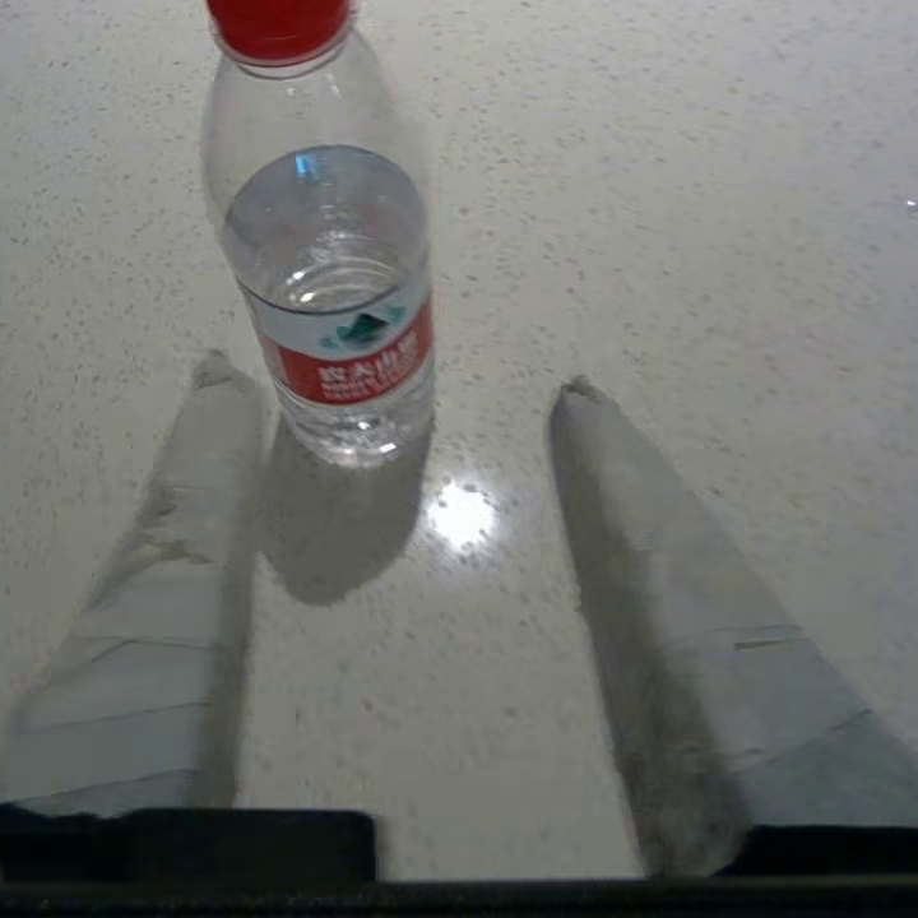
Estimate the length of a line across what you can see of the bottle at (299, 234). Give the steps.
Actual size ≈ 6.2 cm
Endpoints: (218, 238), (429, 228)
Size in the image = √((429 - 218)² + (238 - 228)²) = 211 px
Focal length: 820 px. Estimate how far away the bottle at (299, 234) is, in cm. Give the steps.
Depth = focal length × actual size / size in the image = 820 × 6.2 / 211 = 24.1 cm
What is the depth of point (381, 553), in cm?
33.4
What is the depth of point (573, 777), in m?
0.294
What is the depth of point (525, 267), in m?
0.381
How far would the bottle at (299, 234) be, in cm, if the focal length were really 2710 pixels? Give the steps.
Depth = focal length × actual size / size in the image = 2710 × 6.2 / 211 = 79.6 cm
